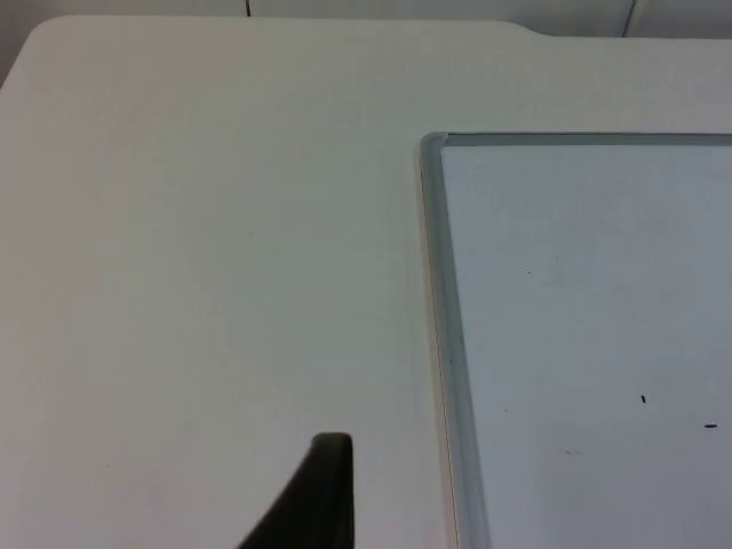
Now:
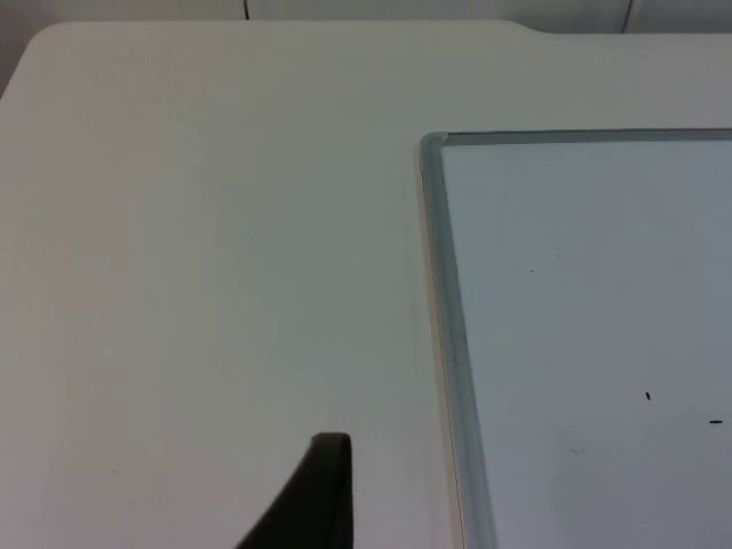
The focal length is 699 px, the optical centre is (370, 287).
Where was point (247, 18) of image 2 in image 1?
[248, 15]
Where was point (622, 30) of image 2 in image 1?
[624, 32]
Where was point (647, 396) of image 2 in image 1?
[643, 399]
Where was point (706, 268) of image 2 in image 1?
[704, 272]
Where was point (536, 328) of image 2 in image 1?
[534, 330]
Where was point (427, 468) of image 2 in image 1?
[422, 469]
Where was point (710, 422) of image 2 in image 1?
[706, 427]
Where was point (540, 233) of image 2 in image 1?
[538, 235]
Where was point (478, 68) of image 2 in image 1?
[479, 68]
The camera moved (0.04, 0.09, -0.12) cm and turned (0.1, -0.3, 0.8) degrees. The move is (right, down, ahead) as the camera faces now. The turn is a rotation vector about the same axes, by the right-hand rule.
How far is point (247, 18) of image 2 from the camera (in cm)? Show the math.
Same point in image 1: (248, 15)
Lens distortion: small
Without the rotation = (248, 15) rotated by (-0.1, 0.3, -0.8) degrees = (248, 18)
Shift in x = 248 - 247 = 1 px, too small to triangulate
Estimated depth ≈ 73.0 cm
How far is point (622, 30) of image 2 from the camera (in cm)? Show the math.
Same point in image 1: (624, 32)
Lens distortion: small
Without the rotation = (624, 32) rotated by (-0.1, 0.3, -0.8) degrees = (624, 29)
Shift in x = 624 - 622 = 2 px, too small to triangulate
Estimated depth ≈ 79.1 cm
